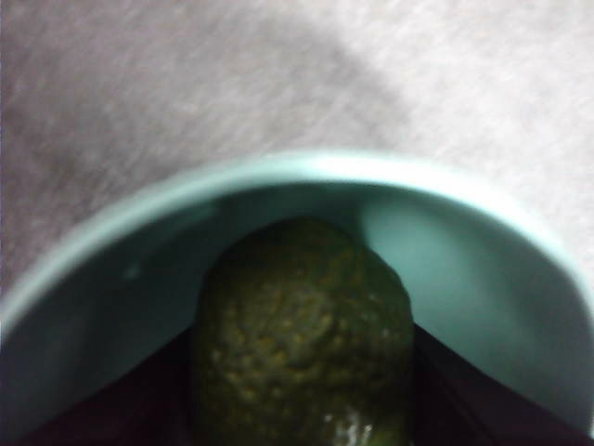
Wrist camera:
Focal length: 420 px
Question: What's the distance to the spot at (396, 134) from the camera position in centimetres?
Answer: 12.6 centimeters.

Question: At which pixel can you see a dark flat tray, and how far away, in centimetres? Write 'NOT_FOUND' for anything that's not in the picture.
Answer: NOT_FOUND

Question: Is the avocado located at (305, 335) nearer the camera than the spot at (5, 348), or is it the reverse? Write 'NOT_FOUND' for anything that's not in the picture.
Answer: The closer one is the avocado located at (305, 335).

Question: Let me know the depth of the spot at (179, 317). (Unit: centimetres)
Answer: It's roughly 12.0 centimeters from the lens.

